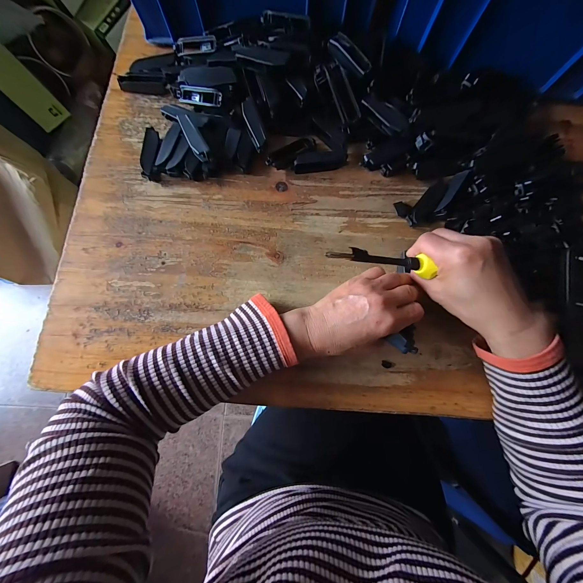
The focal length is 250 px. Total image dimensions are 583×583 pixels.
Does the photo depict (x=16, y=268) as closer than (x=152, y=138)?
No

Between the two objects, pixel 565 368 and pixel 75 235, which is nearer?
pixel 565 368

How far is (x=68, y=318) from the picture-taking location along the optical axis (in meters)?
0.287

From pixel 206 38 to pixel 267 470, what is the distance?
0.600 metres

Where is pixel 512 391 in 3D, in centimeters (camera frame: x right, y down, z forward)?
(20.2, 9.1, 22.8)

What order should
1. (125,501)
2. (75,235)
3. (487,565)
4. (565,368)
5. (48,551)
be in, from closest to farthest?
(48,551) → (125,501) → (565,368) → (75,235) → (487,565)

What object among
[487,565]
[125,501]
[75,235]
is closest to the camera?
[125,501]

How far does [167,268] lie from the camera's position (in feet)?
1.000

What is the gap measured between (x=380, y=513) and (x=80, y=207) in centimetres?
52.1

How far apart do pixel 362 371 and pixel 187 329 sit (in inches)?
8.09

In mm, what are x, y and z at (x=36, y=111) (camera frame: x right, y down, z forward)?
(-801, -563, 785)

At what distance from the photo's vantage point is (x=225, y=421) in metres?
0.952

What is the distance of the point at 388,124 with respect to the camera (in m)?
0.318

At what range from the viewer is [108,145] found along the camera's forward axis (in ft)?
1.117

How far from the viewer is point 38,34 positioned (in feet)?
2.773

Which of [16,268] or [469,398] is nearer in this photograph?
[469,398]

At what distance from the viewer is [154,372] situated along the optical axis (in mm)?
218

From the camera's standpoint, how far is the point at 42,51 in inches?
33.96

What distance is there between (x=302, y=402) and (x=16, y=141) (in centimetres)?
97.3

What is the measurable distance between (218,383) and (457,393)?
0.855 feet

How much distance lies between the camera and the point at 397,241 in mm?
320

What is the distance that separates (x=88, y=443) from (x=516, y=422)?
0.365 meters

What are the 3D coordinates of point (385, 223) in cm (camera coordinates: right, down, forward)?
(12.2, -8.9, 32.5)
